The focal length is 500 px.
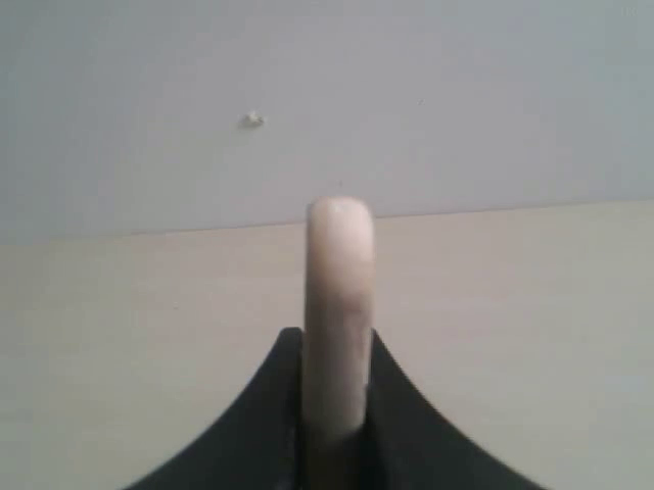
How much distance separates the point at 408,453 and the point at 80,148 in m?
0.59

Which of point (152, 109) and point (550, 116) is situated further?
point (152, 109)

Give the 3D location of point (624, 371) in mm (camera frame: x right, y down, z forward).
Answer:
(191, 93, 325)

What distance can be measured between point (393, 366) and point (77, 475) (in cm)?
29.8

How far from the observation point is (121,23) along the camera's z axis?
49.9cm

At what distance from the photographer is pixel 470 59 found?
474mm

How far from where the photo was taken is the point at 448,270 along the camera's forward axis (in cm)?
45.3

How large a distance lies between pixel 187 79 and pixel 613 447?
46.9 cm

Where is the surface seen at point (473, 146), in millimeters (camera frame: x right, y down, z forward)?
(150, -80, 513)

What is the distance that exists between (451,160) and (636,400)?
0.28m

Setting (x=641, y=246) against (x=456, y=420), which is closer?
(x=456, y=420)

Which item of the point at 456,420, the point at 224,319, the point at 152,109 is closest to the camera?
the point at 456,420

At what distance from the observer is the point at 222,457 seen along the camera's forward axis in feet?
0.22

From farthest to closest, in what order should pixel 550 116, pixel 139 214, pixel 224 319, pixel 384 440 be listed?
pixel 139 214
pixel 550 116
pixel 224 319
pixel 384 440

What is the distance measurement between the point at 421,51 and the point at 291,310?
269 millimetres

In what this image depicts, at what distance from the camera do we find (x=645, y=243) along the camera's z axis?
44.8 centimetres

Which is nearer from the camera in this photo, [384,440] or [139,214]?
[384,440]

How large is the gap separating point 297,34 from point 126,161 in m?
0.24

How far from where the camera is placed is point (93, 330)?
446mm

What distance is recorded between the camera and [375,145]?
0.53 m

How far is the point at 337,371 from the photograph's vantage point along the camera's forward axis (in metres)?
0.08

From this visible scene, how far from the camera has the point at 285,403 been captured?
8.4 cm

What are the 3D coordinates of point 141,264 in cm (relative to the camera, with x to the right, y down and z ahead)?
(-19.6, 4.2, 54.0)
